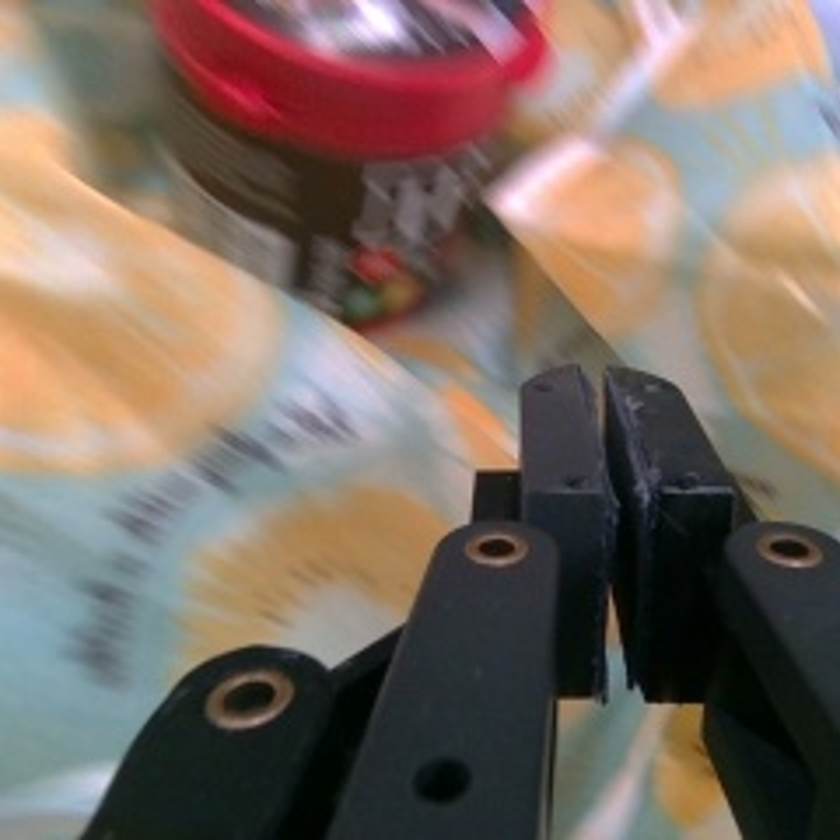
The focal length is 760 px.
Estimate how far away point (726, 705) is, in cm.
7.5
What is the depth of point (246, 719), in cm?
5.6
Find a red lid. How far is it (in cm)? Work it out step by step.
Location: (376, 106)
Opposite edges: (184, 74), (509, 89)
Size in the image = √((509 − 184)² + (89 − 74)²) = 325 px
Physical size ≈ 5.0 cm
Depth = focal length × physical size ÷ size in the image = 760 × 5.0 ÷ 325 = 11.7 cm
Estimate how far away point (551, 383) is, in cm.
11.2
